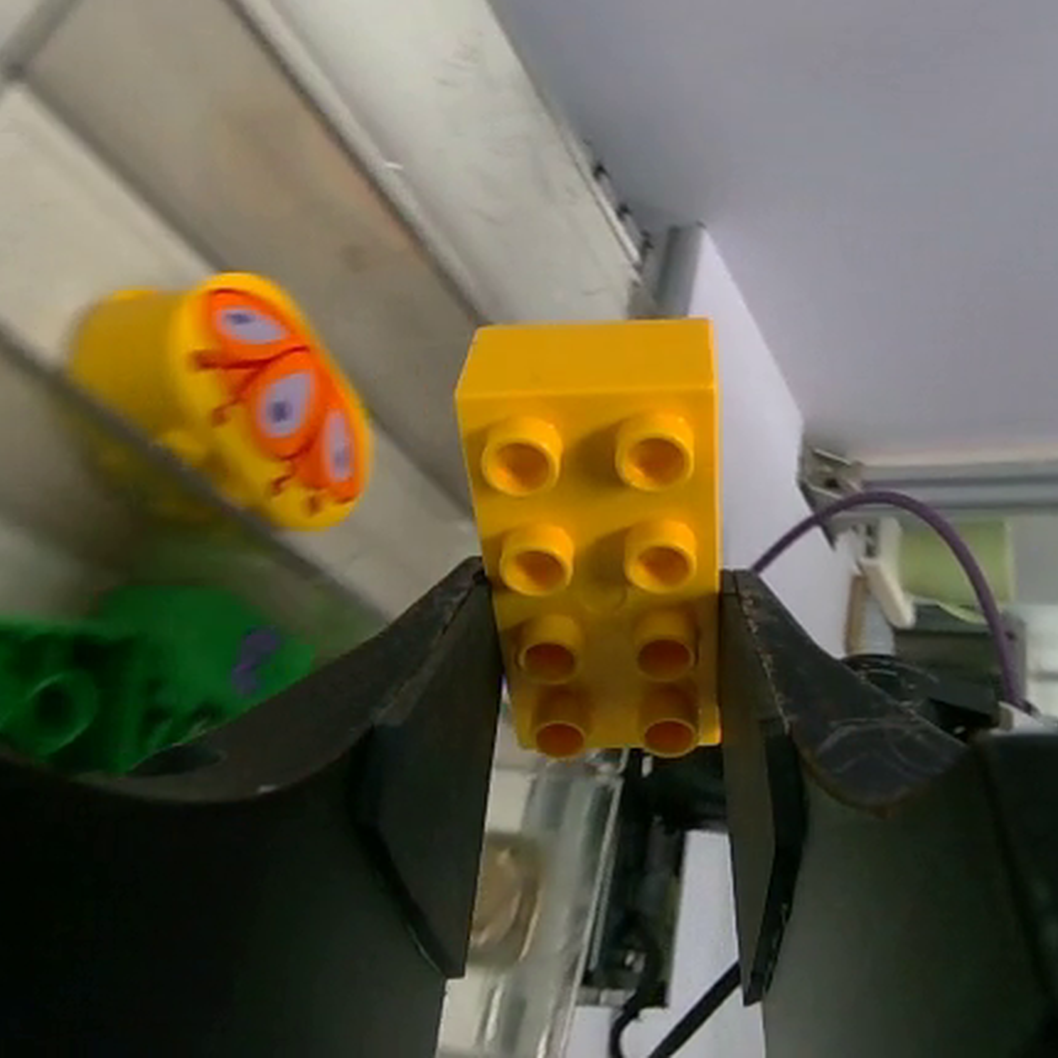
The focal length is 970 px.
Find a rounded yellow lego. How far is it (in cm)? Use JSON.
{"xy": [212, 367], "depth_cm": 19.3}
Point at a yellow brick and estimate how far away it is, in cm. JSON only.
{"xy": [591, 419], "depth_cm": 12.0}
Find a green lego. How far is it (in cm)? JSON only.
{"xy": [50, 690], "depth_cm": 17.0}
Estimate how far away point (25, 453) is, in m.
0.192
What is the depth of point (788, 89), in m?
0.460
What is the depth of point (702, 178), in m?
0.517
